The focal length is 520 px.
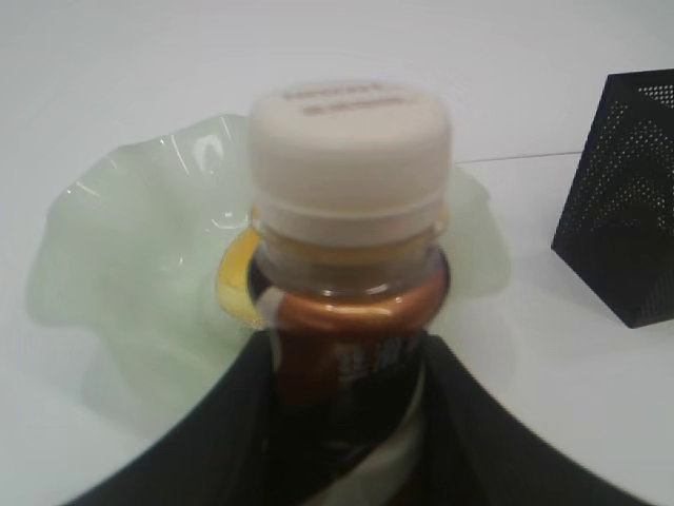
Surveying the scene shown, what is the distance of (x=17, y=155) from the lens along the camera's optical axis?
1.294ft

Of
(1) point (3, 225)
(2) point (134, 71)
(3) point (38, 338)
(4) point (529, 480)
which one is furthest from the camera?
(2) point (134, 71)

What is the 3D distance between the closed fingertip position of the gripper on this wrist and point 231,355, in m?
0.132

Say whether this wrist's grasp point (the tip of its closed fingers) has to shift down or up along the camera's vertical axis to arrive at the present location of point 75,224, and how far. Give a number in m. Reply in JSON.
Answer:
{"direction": "up", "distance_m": 0.038}

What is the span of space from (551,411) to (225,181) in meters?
0.214

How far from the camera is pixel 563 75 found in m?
0.557

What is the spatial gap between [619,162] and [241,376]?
0.227 metres

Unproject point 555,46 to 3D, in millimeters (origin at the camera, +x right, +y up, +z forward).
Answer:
(263, 229, 634)

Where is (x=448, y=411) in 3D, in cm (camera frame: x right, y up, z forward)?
(1.8, -2.9, 8.5)

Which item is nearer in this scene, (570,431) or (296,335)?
(296,335)

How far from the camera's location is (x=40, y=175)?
0.372 metres

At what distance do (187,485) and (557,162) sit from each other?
397 millimetres

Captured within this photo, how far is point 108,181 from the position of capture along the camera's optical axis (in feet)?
0.888

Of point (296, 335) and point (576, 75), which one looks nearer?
point (296, 335)

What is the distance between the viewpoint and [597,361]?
0.248 meters

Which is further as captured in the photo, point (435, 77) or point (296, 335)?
point (435, 77)

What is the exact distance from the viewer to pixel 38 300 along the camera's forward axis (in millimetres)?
213

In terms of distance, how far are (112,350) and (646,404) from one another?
241 millimetres

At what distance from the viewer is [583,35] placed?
0.672m

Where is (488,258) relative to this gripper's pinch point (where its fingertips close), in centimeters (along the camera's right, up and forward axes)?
(6.5, 2.2, 11.3)

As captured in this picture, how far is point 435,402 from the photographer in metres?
0.089

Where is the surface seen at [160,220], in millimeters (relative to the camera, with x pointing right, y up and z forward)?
(-99, 9, 290)

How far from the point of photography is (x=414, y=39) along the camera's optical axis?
2.130ft

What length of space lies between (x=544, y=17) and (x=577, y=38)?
95 mm

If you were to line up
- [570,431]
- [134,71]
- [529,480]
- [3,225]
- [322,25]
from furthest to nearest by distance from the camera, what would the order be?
[322,25], [134,71], [3,225], [570,431], [529,480]

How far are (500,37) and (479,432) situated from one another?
672 mm

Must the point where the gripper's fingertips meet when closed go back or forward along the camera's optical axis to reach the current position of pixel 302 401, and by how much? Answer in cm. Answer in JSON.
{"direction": "back", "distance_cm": 3.1}
